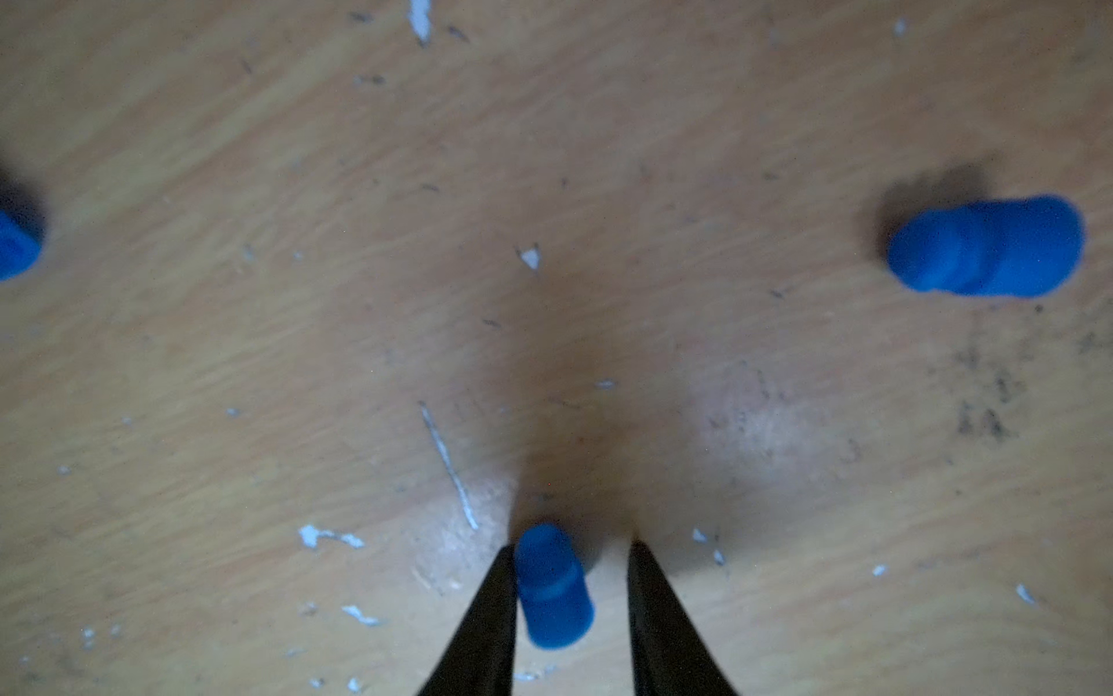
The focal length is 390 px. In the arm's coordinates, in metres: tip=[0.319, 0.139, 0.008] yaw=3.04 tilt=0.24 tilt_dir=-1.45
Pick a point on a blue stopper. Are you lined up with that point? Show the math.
Blue stopper: at (558, 607)
Going straight down, the gripper lands at: (566, 567)
Error right in the picture ≈ -0.001 m
Error up in the picture ≈ 0.005 m (as if seen from straight overhead; perspective puts the point's pixel below the landing spot)
Picture right, in the arm's axes = (cos(yaw), sin(yaw)) = (cos(3.04), sin(3.04)) = (-0.995, 0.101)
Picture up, in the arm's axes = (-sin(yaw), cos(yaw)) = (-0.101, -0.995)
Move = error right · picture right + error up · picture up = -0.001 · (-0.995, 0.101) + 0.005 · (-0.101, -0.995) = (0.000, -0.005) m
New position = tip + move = (0.319, 0.139) + (0.000, -0.005) = (0.319, 0.134) m
Length of the move = √(0.000² + (-0.005)²) = 0.005 m
Lined up (within 0.02 m)? 0.005 < 0.02, so yes
